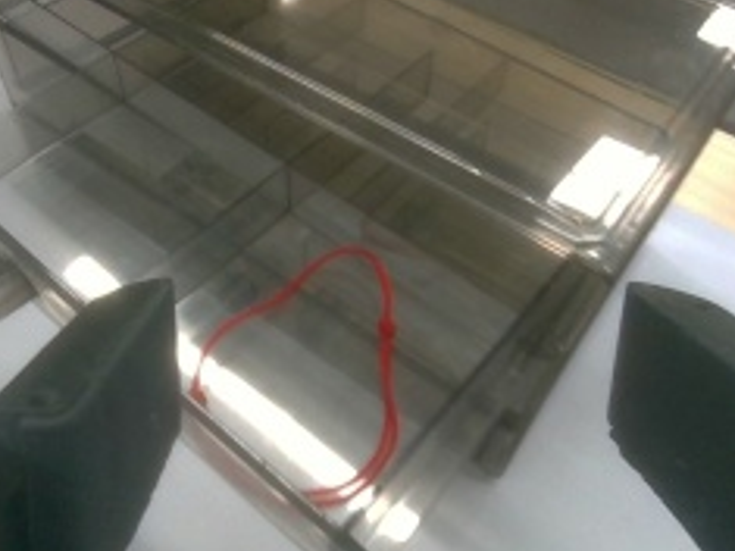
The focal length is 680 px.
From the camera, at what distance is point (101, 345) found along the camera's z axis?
3.09 inches

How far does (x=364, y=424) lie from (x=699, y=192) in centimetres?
22.6

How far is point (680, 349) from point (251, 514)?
6.26 inches

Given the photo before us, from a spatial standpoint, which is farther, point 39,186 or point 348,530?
point 39,186

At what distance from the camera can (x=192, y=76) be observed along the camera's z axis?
0.185 meters

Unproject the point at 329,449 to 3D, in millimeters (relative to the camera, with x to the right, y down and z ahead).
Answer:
(-13, 58, 225)

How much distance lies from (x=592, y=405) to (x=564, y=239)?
0.391 ft

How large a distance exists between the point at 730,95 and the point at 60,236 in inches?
9.47

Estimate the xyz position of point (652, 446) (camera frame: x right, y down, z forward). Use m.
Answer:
(0.038, 0.023, 0.092)

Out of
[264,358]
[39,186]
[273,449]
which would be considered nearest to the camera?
[273,449]

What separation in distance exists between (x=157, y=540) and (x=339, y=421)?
68 mm

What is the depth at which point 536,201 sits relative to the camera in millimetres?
153

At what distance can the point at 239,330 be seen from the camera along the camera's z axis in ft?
0.817

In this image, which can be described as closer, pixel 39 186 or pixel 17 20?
pixel 17 20

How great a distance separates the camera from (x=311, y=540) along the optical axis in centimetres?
11.8

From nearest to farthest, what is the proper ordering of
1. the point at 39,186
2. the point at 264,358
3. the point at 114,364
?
the point at 114,364 → the point at 264,358 → the point at 39,186

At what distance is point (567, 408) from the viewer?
24.3 cm

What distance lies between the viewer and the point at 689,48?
0.691 feet

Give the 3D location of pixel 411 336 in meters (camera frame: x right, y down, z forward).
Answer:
(0.014, 0.020, 0.225)

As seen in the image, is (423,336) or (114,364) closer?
(114,364)

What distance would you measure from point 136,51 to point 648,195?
0.144 meters

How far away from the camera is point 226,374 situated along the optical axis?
239 mm

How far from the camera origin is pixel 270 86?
0.171 meters
